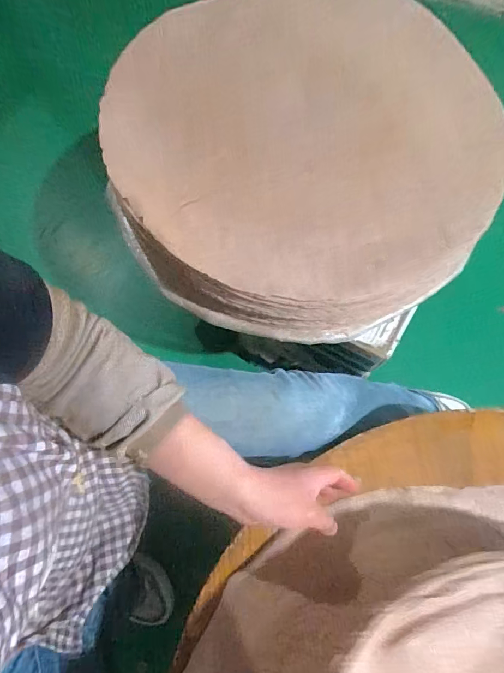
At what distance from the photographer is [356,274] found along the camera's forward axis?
0.492 meters

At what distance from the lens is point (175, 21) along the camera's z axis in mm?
632

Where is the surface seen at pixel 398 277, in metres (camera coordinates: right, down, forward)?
(0.175, -0.069, 0.494)

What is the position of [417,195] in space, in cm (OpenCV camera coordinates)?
(21.1, -17.9, 54.0)

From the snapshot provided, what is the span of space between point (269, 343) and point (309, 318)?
1.002 ft

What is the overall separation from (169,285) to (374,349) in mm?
304

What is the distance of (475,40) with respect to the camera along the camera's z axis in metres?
1.291

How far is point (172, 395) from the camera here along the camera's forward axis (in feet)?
1.149

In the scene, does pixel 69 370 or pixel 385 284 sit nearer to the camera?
pixel 69 370

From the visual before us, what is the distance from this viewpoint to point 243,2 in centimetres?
66.7

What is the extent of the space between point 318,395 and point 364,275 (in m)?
0.156

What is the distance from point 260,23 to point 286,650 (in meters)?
0.894

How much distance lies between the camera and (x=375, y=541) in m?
0.430

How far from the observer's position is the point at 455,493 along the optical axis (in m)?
0.457

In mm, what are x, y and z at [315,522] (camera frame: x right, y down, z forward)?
(57, 169, 350)

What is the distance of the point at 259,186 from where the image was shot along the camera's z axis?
1.778ft

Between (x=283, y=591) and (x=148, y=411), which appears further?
(x=283, y=591)

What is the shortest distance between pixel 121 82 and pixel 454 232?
541 mm

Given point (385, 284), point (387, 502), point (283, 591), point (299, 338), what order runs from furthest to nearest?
point (299, 338), point (385, 284), point (387, 502), point (283, 591)

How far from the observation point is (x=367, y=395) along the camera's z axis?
1.903ft

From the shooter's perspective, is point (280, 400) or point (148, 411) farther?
point (280, 400)

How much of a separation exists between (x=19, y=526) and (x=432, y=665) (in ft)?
1.039

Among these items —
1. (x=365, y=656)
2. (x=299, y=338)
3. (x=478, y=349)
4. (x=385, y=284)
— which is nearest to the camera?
(x=365, y=656)
